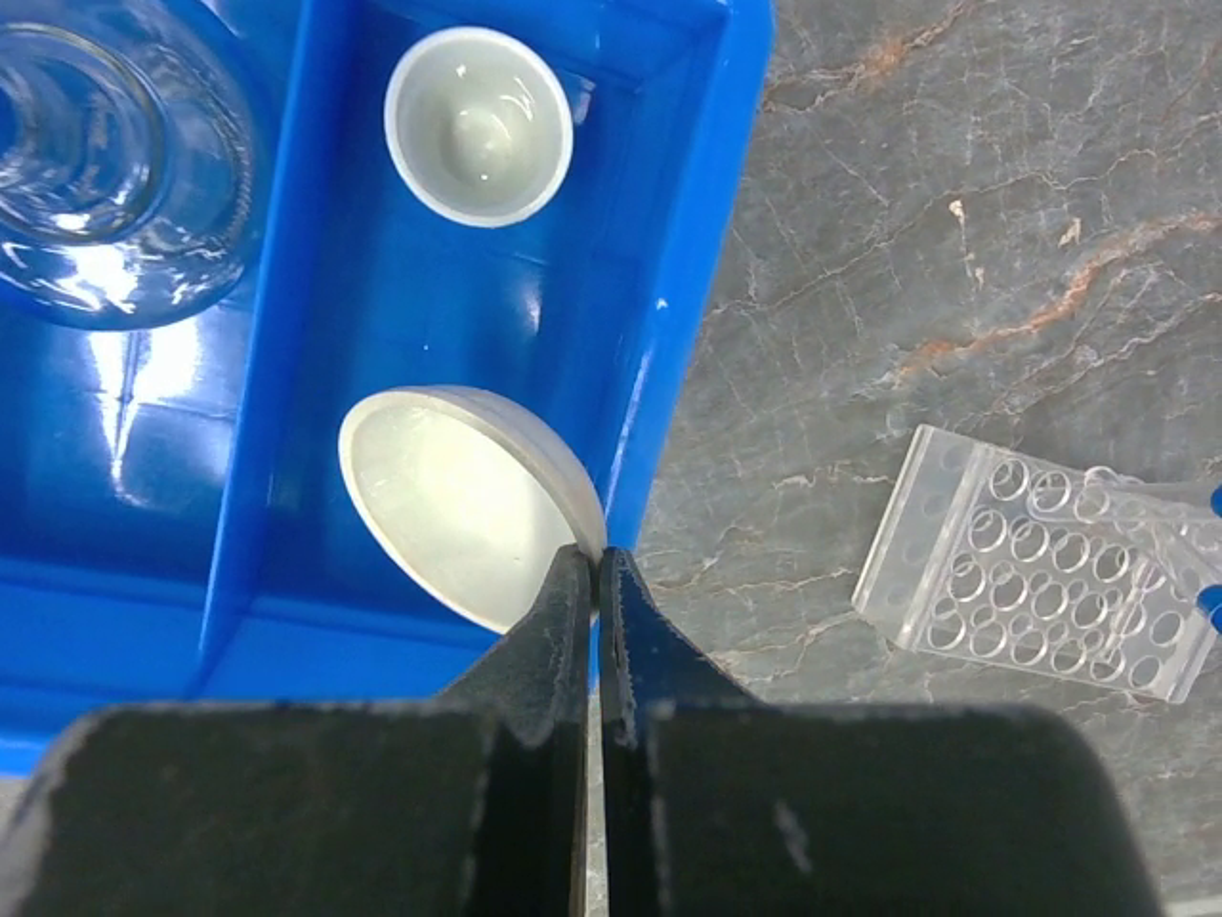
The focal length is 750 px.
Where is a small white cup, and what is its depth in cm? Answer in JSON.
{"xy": [478, 127], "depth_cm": 18.4}
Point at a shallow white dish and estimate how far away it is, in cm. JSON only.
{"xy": [459, 501], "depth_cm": 16.2}
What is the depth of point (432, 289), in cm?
22.6
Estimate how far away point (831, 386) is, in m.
0.263
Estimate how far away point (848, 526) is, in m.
0.280
